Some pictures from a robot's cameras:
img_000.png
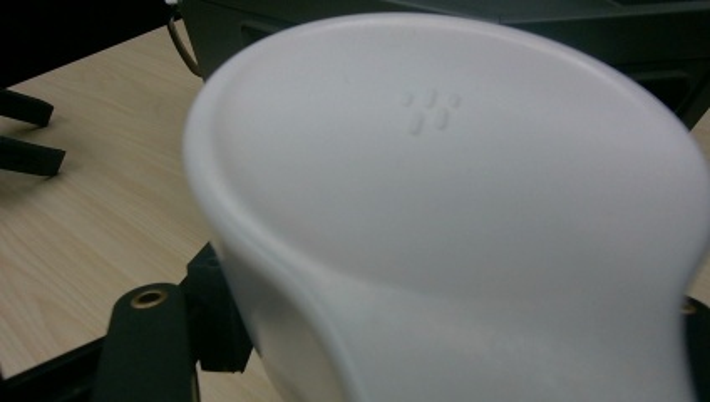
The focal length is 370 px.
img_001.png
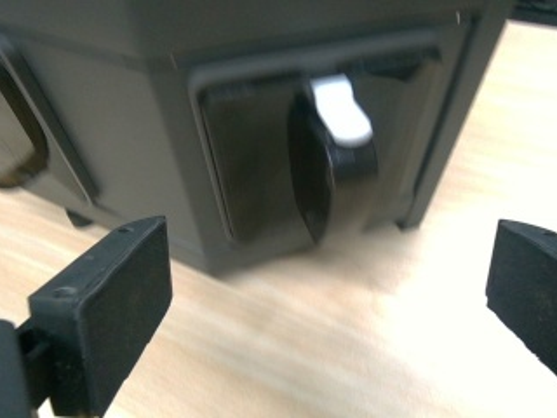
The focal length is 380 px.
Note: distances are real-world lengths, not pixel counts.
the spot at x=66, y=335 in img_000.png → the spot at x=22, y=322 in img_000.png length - 0.03 m
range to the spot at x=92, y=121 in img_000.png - 0.34 m
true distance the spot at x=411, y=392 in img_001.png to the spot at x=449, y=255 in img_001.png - 0.08 m
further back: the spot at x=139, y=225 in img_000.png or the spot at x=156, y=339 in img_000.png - the spot at x=139, y=225 in img_000.png
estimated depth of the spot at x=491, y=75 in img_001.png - 0.32 m
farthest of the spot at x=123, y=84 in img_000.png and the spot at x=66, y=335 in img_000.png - the spot at x=123, y=84 in img_000.png
